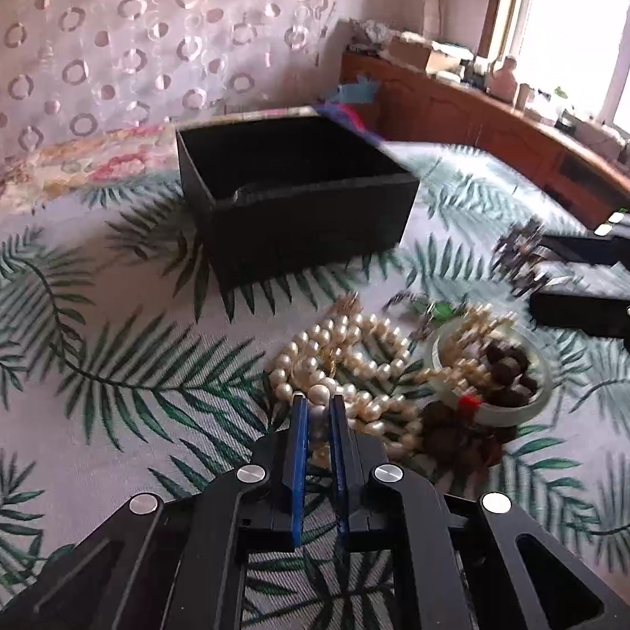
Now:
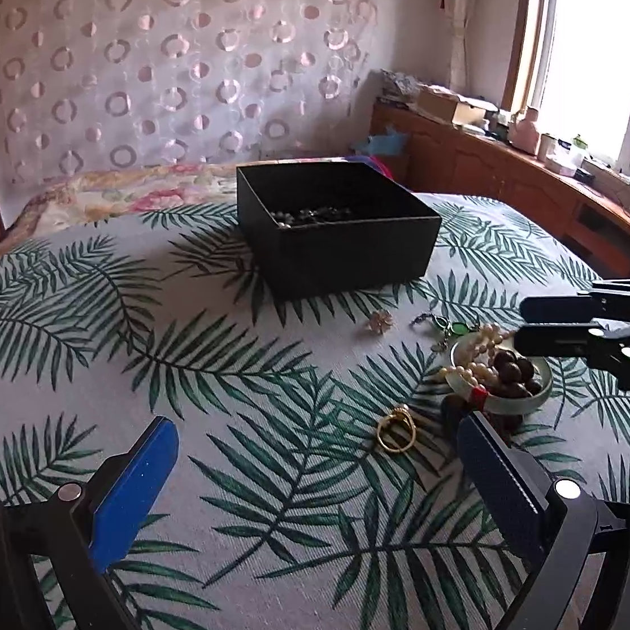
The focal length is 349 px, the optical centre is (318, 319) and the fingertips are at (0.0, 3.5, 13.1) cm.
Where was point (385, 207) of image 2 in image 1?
[350, 165]
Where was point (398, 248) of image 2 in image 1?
[365, 216]
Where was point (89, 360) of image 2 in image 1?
[23, 382]
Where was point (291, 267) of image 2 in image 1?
[234, 248]
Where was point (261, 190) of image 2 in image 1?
[205, 156]
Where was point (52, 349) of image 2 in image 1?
out of view
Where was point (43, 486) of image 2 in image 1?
out of view
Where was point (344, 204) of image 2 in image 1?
[301, 165]
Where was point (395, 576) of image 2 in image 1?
[372, 621]
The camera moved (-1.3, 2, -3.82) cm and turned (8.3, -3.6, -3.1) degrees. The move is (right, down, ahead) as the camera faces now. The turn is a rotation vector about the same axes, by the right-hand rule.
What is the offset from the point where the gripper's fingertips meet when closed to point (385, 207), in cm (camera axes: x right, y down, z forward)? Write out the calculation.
Match in image 1: (350, 165)
Lens distortion: too large to triangulate
Estimated depth ≈ 29.4 cm
Right of the camera ≈ 5.9 cm
Down from the camera ≈ -10.0 cm
Offset = (right, down, depth) − fingertips = (5.9, -10.0, 29.4) − (0.0, 3.5, 13.1) = (5.9, -13.5, 16.3) cm
If I closed now, would that point be between the fingertips? no
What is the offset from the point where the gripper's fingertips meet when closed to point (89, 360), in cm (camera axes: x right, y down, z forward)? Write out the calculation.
Match in image 1: (23, 382)
Lens distortion: too large to triangulate
Estimated depth ≈ 17.5 cm
Right of the camera ≈ -13.7 cm
Down from the camera ≈ 2.4 cm
Offset = (right, down, depth) − fingertips = (-13.7, 2.4, 17.5) − (0.0, 3.5, 13.1) = (-13.7, -1.1, 4.4) cm
If I closed now, would that point be between the fingertips? no
